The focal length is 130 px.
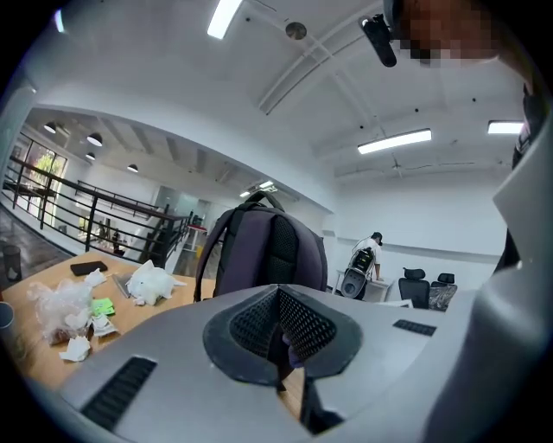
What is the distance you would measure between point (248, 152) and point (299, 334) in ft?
8.182

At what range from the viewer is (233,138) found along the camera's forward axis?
1.960 meters

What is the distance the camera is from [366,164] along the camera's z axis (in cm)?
276.6

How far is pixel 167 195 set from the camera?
4065 millimetres

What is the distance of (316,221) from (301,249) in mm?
3940

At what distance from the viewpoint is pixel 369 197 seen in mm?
2981

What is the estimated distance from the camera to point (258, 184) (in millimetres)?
4629

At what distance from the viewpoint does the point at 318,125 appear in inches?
90.85

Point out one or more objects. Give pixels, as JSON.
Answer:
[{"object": "thin dark strip", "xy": [278, 347]}]

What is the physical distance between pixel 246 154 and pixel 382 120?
8.105 ft

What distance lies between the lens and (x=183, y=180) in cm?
419.2

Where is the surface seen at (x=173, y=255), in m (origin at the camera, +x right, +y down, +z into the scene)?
(-2.260, 0.745, 2.349)

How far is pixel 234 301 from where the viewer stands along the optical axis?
0.259 feet

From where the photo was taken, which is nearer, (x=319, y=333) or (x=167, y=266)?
(x=319, y=333)

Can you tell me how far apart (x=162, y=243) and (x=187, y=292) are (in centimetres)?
167.1

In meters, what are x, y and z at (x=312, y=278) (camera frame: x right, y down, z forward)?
(0.051, 0.084, 0.180)

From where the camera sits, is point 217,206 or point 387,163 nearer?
point 387,163

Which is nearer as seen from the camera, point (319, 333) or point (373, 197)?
point (319, 333)
